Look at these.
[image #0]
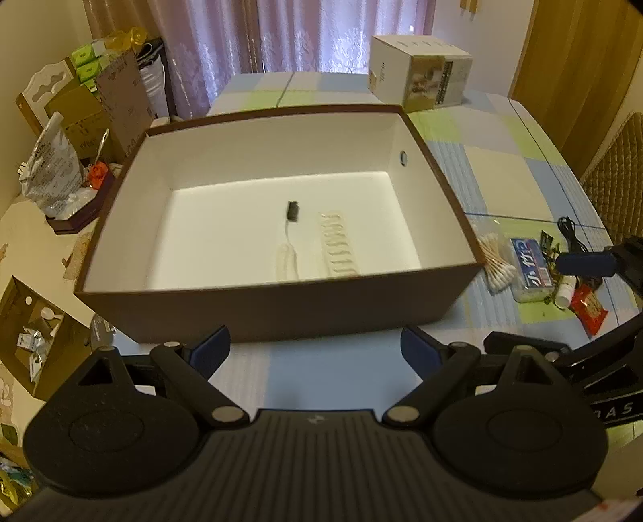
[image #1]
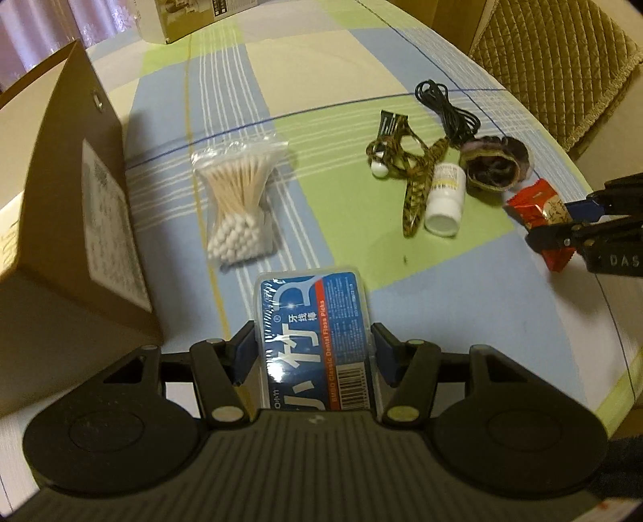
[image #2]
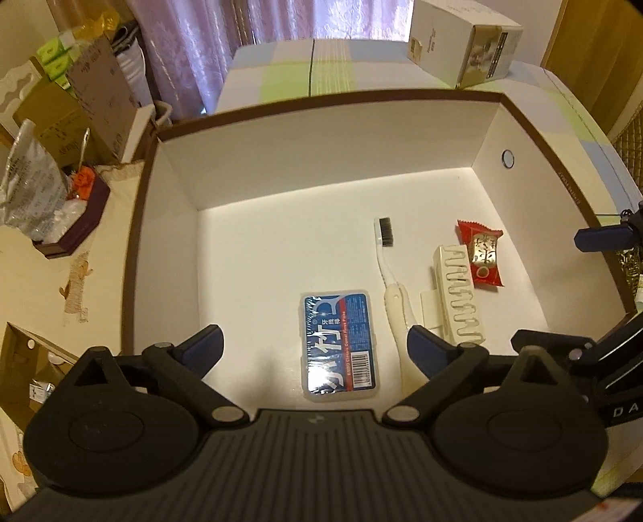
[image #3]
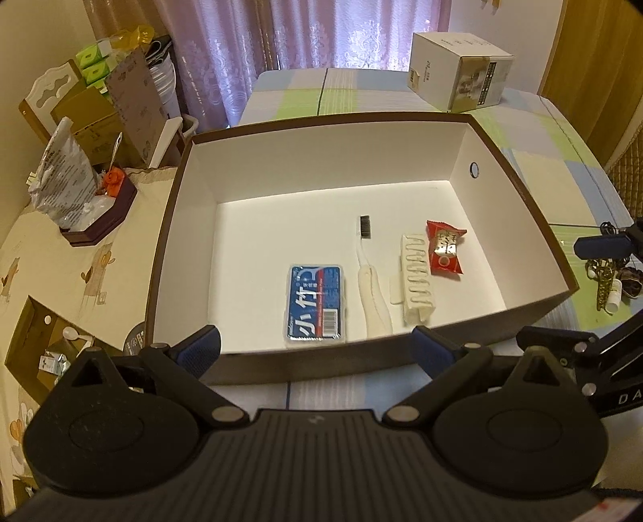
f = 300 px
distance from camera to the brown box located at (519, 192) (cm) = 25.2
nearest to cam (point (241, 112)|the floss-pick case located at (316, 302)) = floss-pick case located at (316, 302)
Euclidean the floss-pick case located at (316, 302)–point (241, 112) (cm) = 158.6
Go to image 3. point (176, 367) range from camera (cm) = 8.0
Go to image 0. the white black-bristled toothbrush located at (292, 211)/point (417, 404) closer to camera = point (417, 404)
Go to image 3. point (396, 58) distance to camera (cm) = 129.4
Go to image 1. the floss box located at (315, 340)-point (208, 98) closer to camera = floss box located at (315, 340)
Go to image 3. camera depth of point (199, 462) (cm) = 4.3
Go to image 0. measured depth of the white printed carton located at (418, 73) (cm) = 46.8
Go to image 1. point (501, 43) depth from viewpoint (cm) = 54.9
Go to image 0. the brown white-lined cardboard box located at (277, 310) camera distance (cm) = 23.3
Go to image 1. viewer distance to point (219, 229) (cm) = 17.0
